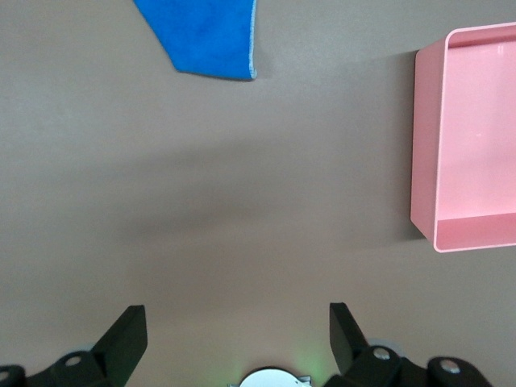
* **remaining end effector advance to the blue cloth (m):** 0.352
